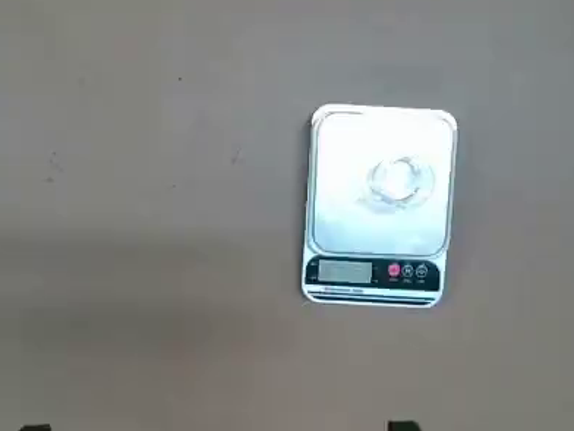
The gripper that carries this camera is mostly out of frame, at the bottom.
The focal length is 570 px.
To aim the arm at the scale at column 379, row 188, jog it 0.130 m right and 0.045 m up.
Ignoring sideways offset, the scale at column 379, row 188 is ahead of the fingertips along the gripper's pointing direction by 0.422 m.
